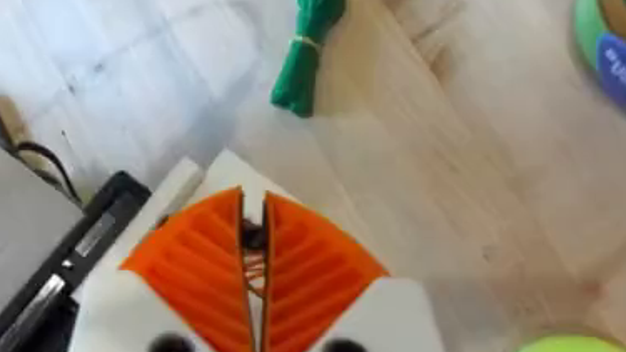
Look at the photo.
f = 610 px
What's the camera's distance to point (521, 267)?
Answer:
Seen from the camera, point (521, 267) lies at a depth of 404 millimetres.
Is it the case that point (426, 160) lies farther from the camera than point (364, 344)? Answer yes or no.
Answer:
Yes
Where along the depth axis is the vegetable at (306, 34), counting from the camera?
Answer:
From the viewpoint of this photo, the vegetable at (306, 34) is 422 millimetres away.
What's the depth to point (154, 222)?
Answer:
From the lens, point (154, 222) is about 233 millimetres away.
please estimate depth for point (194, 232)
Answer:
From where the picture was taken, point (194, 232) is about 152 millimetres away.
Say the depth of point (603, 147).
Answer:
In this image, the depth of point (603, 147) is roughly 412 millimetres.
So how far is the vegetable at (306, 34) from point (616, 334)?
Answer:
As the crow flies, the vegetable at (306, 34) to point (616, 334) is 273 millimetres.
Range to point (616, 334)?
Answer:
By my estimate, point (616, 334) is 394 millimetres from the camera.
